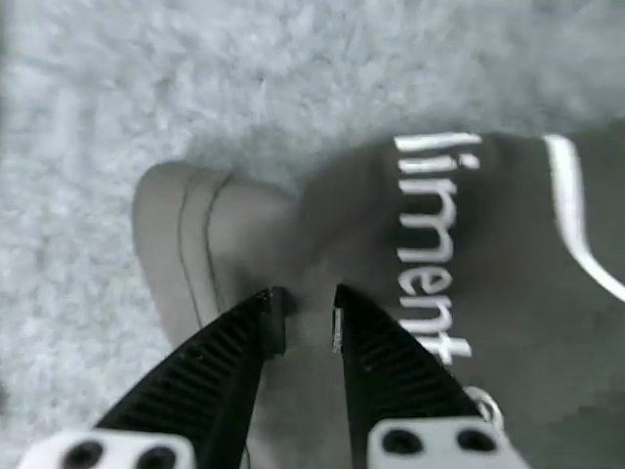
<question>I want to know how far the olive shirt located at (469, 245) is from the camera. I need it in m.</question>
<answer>0.12 m</answer>
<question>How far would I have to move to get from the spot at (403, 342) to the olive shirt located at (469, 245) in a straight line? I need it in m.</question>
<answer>0.03 m</answer>
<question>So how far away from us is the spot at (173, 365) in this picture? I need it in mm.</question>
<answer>96 mm</answer>
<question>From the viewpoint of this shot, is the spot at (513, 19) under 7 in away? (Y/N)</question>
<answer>Y</answer>
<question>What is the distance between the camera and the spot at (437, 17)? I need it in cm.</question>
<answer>10 cm</answer>
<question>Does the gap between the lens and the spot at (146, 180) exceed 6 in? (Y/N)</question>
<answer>N</answer>
